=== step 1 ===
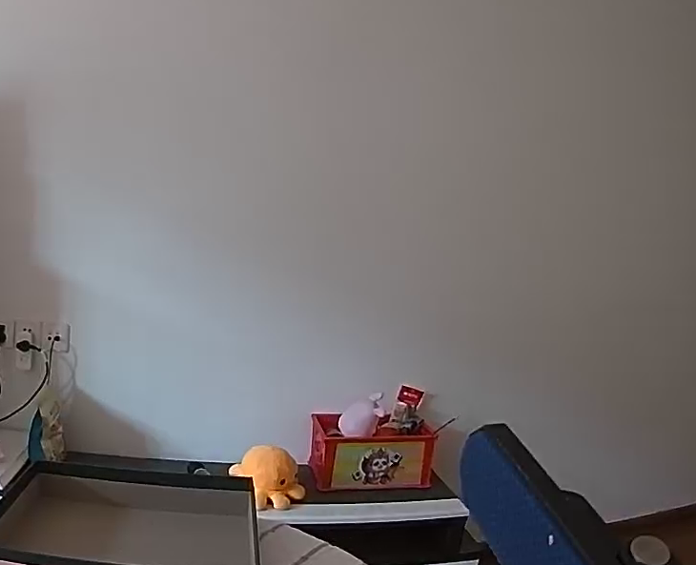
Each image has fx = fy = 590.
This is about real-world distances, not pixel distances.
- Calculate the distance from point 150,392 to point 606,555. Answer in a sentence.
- The estimated distance from point 606,555 to point 150,392 is 1.70 metres.
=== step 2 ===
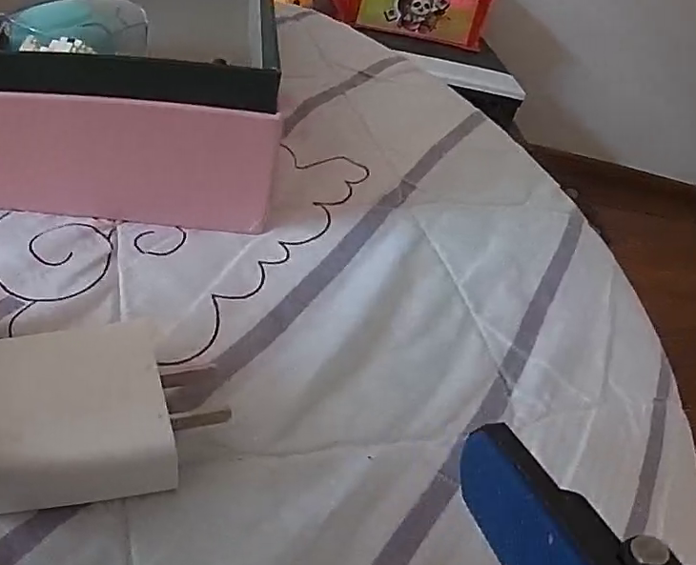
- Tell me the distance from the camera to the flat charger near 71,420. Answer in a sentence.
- The depth of the flat charger near 71,420 is 0.11 metres.
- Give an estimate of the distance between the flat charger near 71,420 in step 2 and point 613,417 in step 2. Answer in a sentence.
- Point 613,417 in step 2 lies at a distance from the flat charger near 71,420 in step 2 of about 0.16 metres.
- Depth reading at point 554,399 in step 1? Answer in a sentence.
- The distance from the camera to point 554,399 in step 1 is 1.95 metres.
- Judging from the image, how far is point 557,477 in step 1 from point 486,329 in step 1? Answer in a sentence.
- Between point 557,477 in step 1 and point 486,329 in step 1, the distance is 0.65 metres.
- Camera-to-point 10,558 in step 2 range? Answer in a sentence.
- The camera sees point 10,558 in step 2 at a depth of 0.10 metres.
